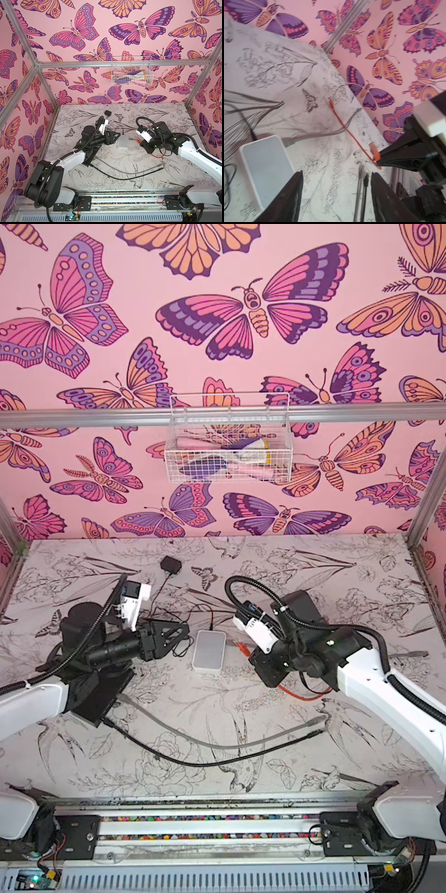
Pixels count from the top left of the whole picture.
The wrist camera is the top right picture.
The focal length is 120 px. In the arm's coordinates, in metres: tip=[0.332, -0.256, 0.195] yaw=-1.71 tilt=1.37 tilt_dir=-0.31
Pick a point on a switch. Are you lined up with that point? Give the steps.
Switch: pixel (268, 165)
Where the gripper would land if lowered straight down: (254, 220)
Error right in the image ~ -0.015 m (as if seen from straight overhead; perspective puts the point's pixel right of the landing spot)
Error up in the image ~ 0.066 m
Image right, in the arm's axes = (cos(yaw), sin(yaw)) = (cos(-1.71), sin(-1.71)) = (-0.139, -0.990)
Image up, in the arm's axes = (-sin(yaw), cos(yaw)) = (0.990, -0.139)
Move = error right * image right + error up * image up = -0.015 * (-0.139, -0.990) + 0.066 * (0.990, -0.139) = (0.067, 0.006) m
Target = tip + move = (0.332, -0.256) + (0.067, 0.006) = (0.399, -0.250) m
Length of the move = sqrt(0.067**2 + 0.006**2) = 0.067 m
Lined up (within 0.02 m)? 0.067 >= 0.02, so no
